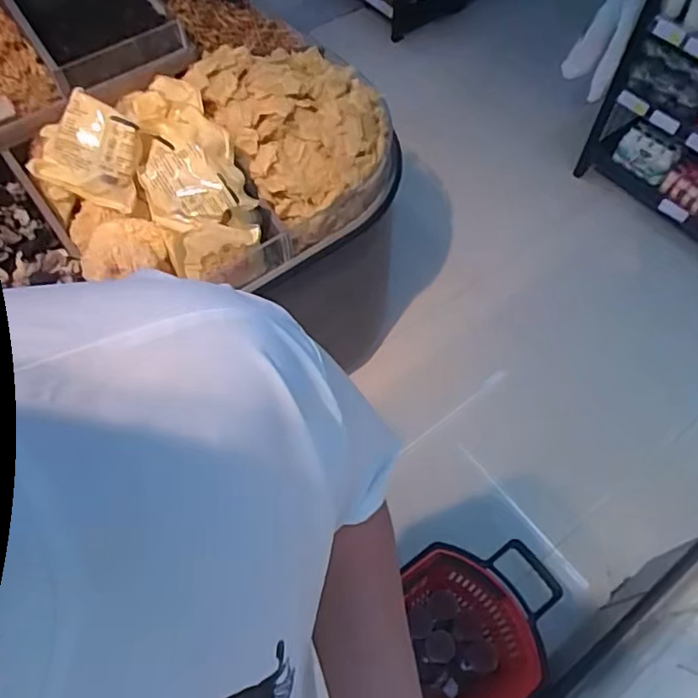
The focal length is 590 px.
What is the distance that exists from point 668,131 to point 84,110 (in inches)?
70.36

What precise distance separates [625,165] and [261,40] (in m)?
1.398

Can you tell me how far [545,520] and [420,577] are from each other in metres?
1.513

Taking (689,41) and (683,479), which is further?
(683,479)

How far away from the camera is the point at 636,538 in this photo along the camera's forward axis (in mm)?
2417

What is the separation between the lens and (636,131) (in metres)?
2.039

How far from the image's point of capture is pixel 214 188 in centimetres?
110.1

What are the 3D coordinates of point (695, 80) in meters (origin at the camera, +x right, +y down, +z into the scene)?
(1.038, -0.803, 1.765)

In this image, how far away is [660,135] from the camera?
1.976 meters

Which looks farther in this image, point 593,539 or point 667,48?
point 593,539

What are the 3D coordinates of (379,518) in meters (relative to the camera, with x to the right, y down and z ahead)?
(0.025, 0.137, 0.478)

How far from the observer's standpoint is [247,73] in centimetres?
132.0

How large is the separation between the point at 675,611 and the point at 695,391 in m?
1.651

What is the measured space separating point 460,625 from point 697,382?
156.0cm

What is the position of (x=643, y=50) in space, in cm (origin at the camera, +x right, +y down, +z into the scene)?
(92.8, -94.1, 185.7)

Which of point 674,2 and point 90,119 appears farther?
point 674,2

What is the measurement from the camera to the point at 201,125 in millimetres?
1181

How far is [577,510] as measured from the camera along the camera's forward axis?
258.1 cm

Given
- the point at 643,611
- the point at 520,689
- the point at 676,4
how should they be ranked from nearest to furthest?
the point at 643,611 → the point at 520,689 → the point at 676,4

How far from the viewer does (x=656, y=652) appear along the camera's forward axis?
0.894 meters

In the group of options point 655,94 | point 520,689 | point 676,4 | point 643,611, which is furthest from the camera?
point 655,94

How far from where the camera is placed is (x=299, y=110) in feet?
4.492

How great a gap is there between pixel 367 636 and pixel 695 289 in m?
2.234
